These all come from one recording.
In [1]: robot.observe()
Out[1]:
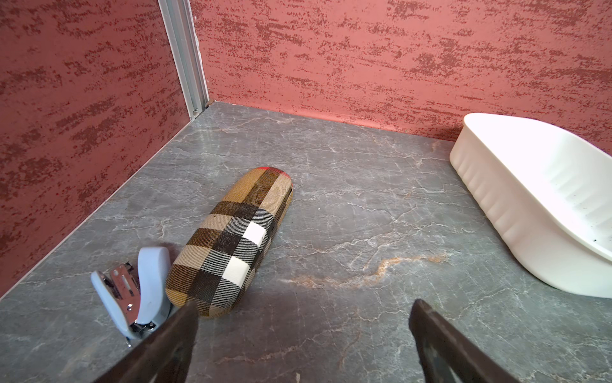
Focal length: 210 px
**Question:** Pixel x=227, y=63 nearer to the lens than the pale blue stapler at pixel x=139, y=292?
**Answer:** Nope

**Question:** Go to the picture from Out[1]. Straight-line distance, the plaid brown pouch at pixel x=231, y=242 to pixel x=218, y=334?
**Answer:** About 6.5 centimeters

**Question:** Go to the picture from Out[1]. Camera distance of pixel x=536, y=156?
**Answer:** About 34.0 centimeters

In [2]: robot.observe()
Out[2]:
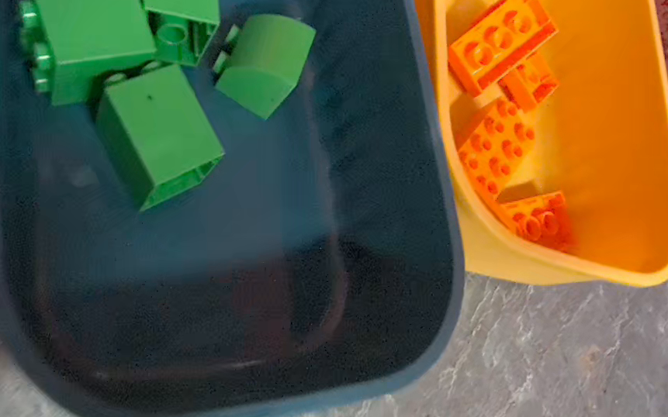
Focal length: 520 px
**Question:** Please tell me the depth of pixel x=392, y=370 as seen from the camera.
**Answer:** About 17.8 centimeters

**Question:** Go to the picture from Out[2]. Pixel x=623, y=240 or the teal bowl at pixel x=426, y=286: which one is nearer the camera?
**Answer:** The teal bowl at pixel x=426, y=286

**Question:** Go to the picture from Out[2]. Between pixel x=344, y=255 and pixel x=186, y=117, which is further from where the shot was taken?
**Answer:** Pixel x=344, y=255

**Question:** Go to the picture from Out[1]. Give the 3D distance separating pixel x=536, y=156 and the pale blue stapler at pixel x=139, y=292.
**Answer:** About 53.5 centimeters

